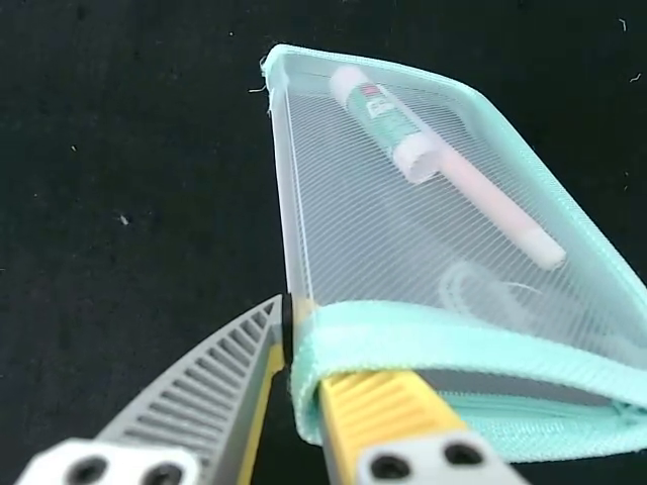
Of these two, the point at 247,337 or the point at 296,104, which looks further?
the point at 296,104

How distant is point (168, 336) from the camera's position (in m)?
0.252

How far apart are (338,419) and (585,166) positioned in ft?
0.901

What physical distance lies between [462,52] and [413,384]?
0.788 feet

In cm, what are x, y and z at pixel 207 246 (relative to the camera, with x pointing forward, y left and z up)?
(25.5, 5.8, -0.6)

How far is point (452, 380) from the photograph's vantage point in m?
0.133

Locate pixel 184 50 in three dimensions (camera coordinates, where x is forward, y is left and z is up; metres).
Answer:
(0.253, 0.070, 0.102)

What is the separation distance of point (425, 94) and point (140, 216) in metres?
0.166

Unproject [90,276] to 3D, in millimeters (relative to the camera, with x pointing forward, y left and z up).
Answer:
(246, 118, -22)

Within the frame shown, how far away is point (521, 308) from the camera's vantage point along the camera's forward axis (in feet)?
0.576

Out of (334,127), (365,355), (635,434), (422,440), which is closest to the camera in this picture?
(422,440)

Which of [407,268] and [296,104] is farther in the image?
[296,104]

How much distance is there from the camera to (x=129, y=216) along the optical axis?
0.249 meters

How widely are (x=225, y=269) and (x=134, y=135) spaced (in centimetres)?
8.7

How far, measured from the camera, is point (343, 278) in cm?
16.1

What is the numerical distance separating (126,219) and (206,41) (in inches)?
4.21

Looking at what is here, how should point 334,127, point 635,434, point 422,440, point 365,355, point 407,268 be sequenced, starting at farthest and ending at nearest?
point 334,127 → point 407,268 → point 635,434 → point 365,355 → point 422,440

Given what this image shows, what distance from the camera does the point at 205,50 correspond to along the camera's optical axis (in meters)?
0.254

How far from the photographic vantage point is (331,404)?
0.091m

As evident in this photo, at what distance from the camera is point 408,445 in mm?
75

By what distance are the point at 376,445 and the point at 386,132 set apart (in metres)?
0.158

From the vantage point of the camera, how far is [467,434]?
0.076 metres

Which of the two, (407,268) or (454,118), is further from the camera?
(454,118)
